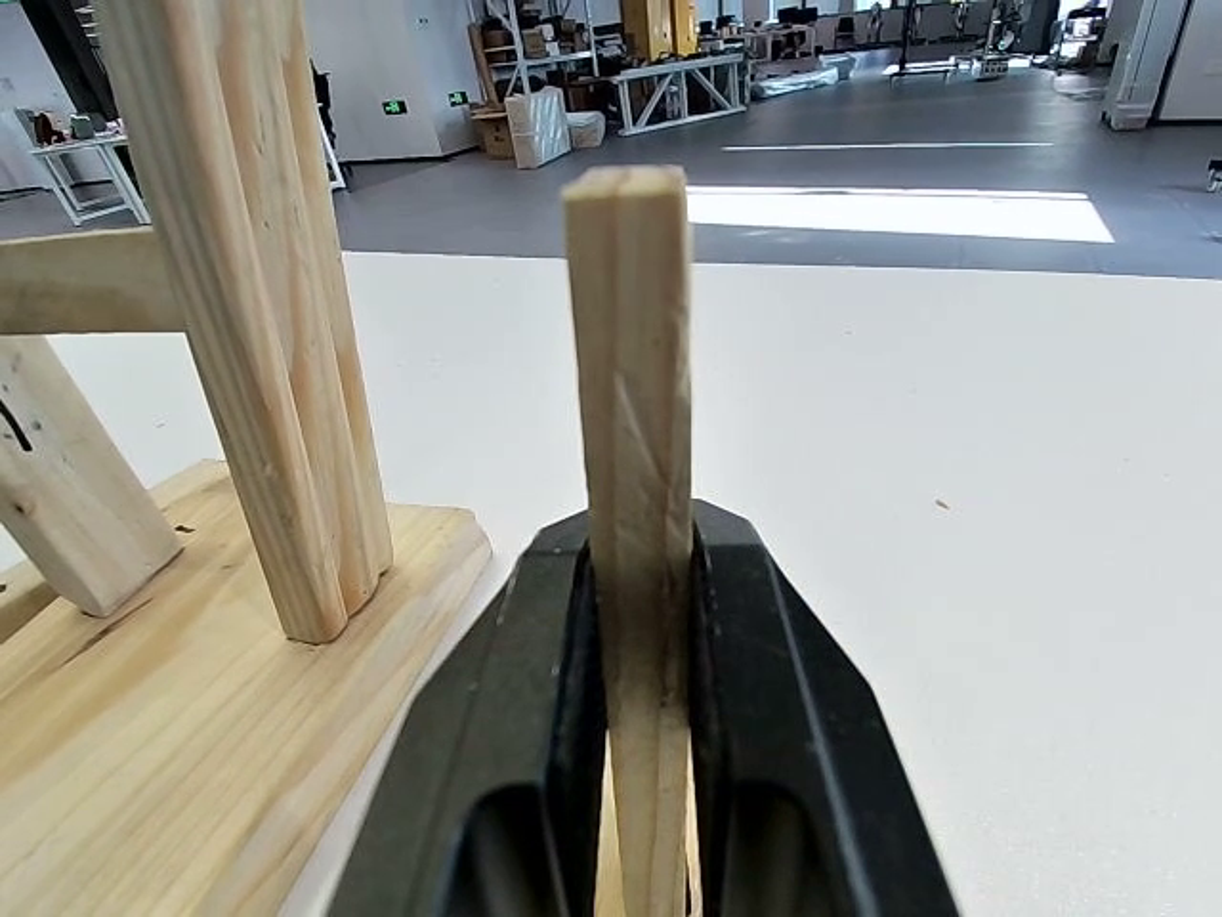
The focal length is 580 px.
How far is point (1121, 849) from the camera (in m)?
0.135
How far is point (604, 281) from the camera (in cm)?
6.1
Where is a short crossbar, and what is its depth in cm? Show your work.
Location: (636, 478)
Edges: (591, 545), (692, 538)
Span in the image = sqrt((692 - 591)^2 + (545 - 538)^2) = 101 px
True span: about 1.2 cm
Depth = focal length * true span / span in the image = 580 * 1.2 / 101 = 6.9 cm
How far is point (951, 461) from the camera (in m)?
0.254
